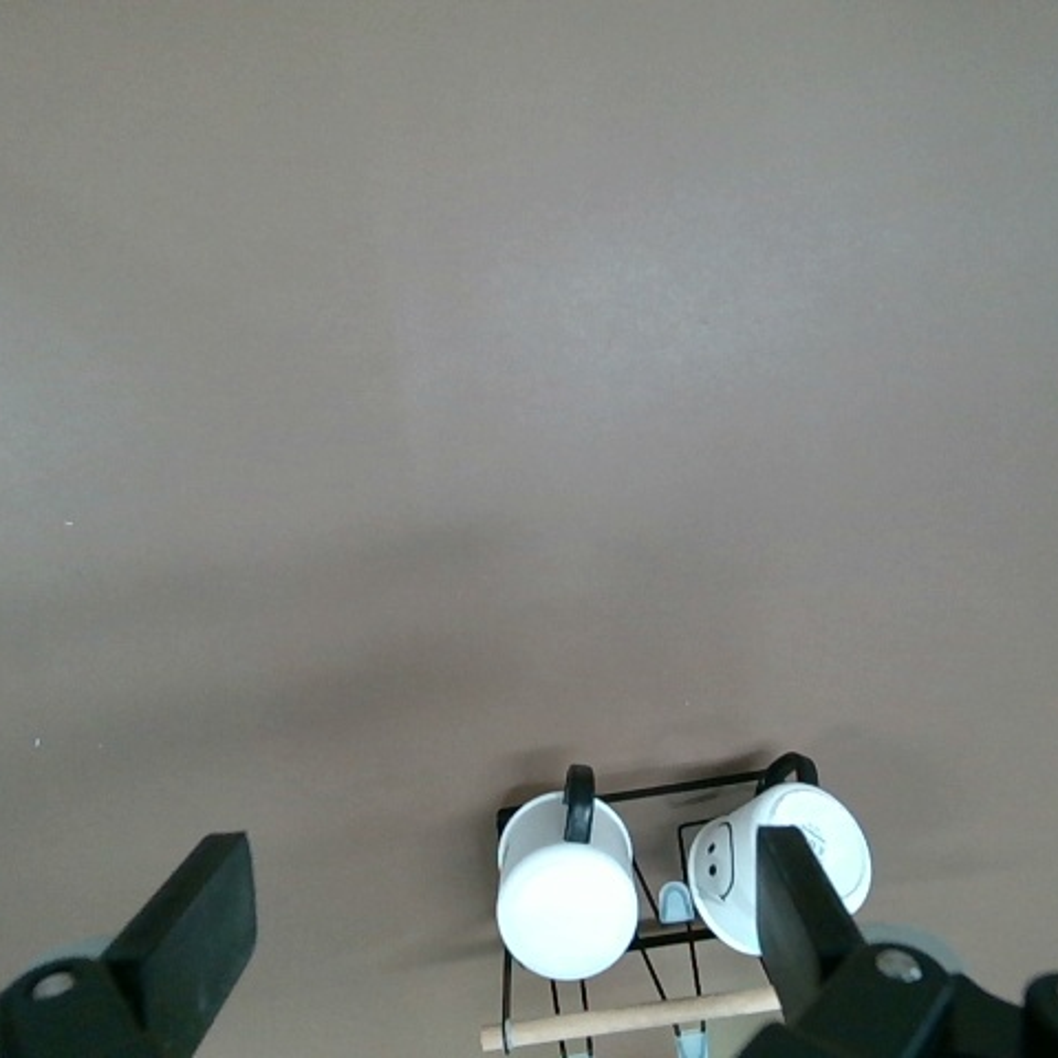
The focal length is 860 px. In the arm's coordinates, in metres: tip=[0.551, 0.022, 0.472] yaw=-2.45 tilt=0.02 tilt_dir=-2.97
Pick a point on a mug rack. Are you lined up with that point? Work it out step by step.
Mug rack: pixel (616, 1021)
Where the gripper would land: (528, 532)
Gap right in the image ≈ 0.049 m
Gap up in the image ≈ -0.278 m
Image right, in the arm's axes = (cos(yaw), sin(yaw)) = (cos(-2.45), sin(-2.45)) = (-0.770, -0.638)
Image up, in the arm's axes = (-sin(yaw), cos(yaw)) = (0.638, -0.770)
Move = gap right × image right + gap up × image up = 0.049 × (-0.770, -0.638) + (-0.278) × (0.638, -0.770) = (-0.215, 0.183) m
Target = tip + move = (0.551, 0.022) + (-0.215, 0.183) = (0.336, 0.205) m
Length of the move = √((-0.215)² + 0.183²) = 0.282 m
Lined up (within 0.02 m)? 0.282 ≥ 0.02, so no
